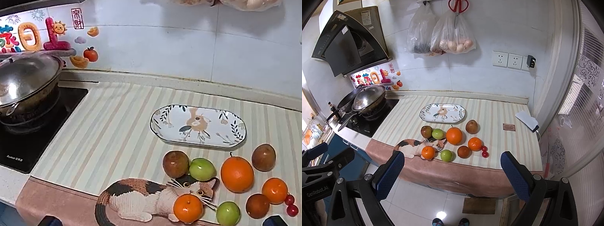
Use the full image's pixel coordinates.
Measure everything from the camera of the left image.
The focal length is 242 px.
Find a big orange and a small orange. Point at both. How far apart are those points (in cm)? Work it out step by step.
Big orange: at (237, 174), depth ≈ 52.7 cm
Small orange: at (188, 208), depth ≈ 48.7 cm
Gap across the image ≈ 13.3 cm
Depth gap = 52.7 - 48.7 = 4.0 cm
Straight-line distance = √(gap across the image² + depth gap²) = √(13.3² + 4.0²) = 13.9 cm
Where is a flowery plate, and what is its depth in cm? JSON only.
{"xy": [198, 125], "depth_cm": 70.8}
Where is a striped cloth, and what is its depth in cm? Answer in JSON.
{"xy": [120, 123], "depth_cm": 73.1}
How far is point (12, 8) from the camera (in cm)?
61.4
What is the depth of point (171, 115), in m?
0.736
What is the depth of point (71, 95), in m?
0.840
